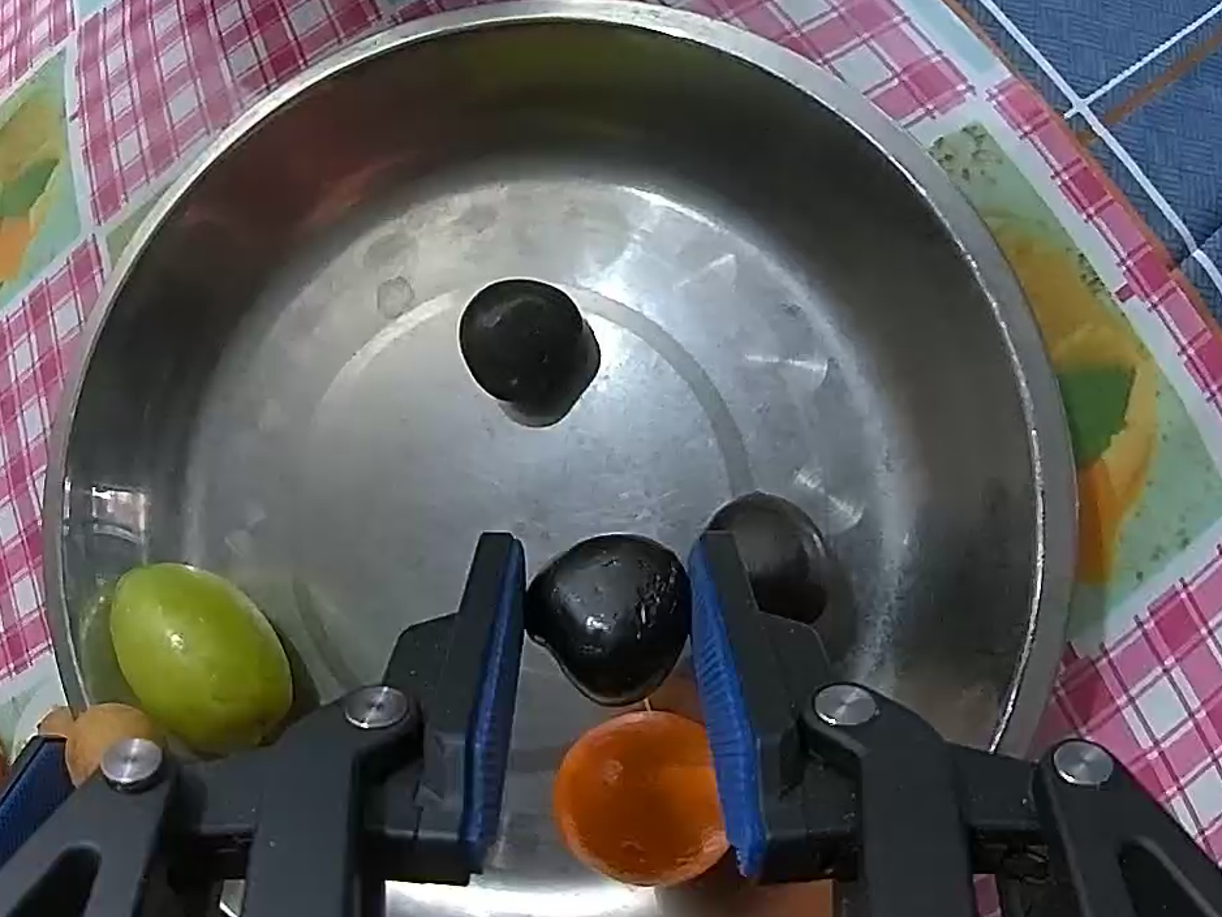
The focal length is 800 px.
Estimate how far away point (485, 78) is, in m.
0.19
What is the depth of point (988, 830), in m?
0.06
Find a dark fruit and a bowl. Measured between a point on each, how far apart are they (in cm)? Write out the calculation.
Dark fruit: pixel (603, 606), depth: about 11.3 cm
Bowl: pixel (807, 318), depth: about 17.4 cm
Offset across the image: about 6.4 cm
Depth offset = 17.4 - 11.3 = 6.1 cm
Straight-line distance = sqrt(offset across the image^2 + depth offset^2) = sqrt(6.4^2 + 6.1^2) = 8.8 cm
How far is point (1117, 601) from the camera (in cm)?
14.3
